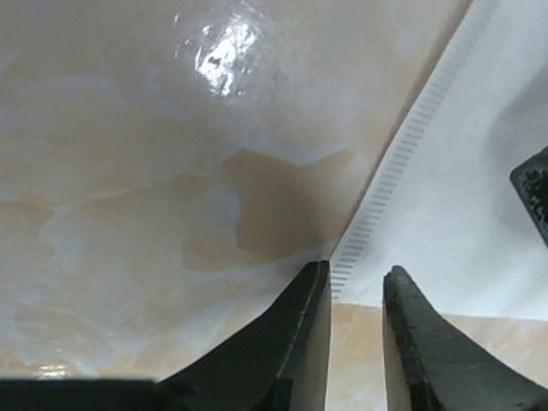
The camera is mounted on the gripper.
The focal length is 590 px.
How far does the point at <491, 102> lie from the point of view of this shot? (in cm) 14.5 centimetres
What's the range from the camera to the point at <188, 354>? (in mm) 145 millimetres
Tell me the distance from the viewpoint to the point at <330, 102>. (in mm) 127 millimetres
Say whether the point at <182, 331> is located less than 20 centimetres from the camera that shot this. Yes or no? yes
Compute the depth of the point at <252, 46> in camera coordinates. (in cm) 11.4 centimetres
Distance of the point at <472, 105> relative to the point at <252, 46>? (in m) 0.061 metres
